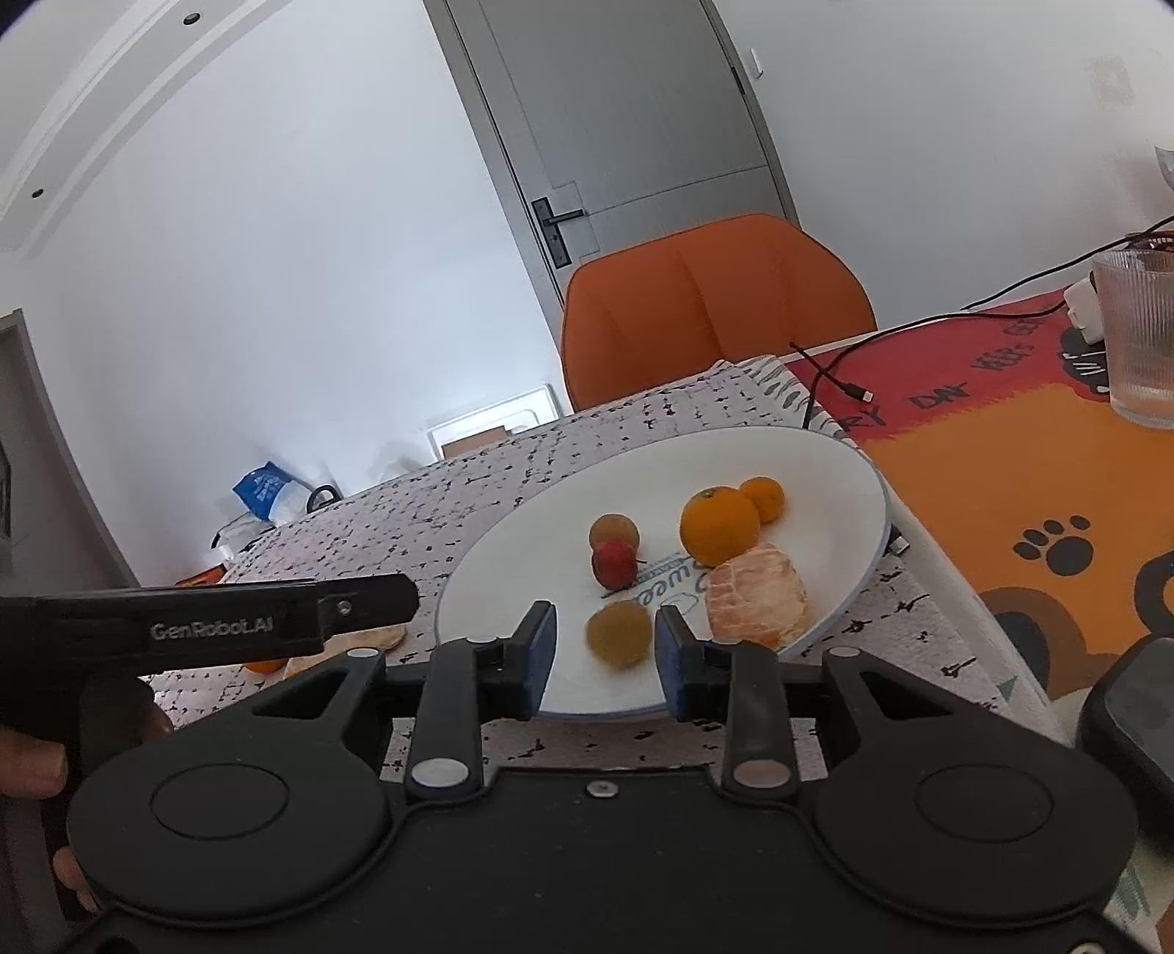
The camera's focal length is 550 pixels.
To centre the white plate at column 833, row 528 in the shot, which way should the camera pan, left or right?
right

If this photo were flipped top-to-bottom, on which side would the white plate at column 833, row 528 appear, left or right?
right

